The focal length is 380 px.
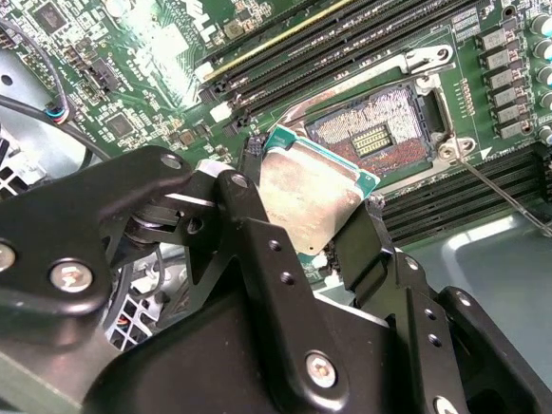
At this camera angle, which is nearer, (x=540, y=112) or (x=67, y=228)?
(x=67, y=228)

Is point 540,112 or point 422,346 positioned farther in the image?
point 540,112

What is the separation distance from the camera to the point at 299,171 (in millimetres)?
143

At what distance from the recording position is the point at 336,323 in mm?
86

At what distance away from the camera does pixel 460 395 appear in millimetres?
74

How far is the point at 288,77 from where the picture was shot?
0.188 meters

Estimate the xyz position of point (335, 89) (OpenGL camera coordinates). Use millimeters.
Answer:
(31, 61, -193)

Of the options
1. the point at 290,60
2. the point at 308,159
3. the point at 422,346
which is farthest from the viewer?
the point at 290,60

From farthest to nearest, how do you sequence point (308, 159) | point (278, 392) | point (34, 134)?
point (34, 134) → point (308, 159) → point (278, 392)

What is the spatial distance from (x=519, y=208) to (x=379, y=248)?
154mm

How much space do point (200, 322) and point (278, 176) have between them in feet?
0.265

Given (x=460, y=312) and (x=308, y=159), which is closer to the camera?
(x=460, y=312)

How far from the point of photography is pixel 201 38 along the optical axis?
0.595ft

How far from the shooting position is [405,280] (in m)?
0.115

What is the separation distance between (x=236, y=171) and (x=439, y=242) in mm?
181

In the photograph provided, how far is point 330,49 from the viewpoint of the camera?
18.0 cm

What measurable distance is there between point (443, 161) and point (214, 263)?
16.4 centimetres

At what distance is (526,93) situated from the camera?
19.2 centimetres

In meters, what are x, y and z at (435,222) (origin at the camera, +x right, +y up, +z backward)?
(0.104, -0.010, -0.243)

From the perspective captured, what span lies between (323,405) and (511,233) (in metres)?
0.226

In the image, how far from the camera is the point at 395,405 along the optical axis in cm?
7.4

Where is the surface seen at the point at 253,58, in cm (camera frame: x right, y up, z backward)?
(-1.1, 7.2, -18.3)

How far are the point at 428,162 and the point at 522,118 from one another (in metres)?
0.053
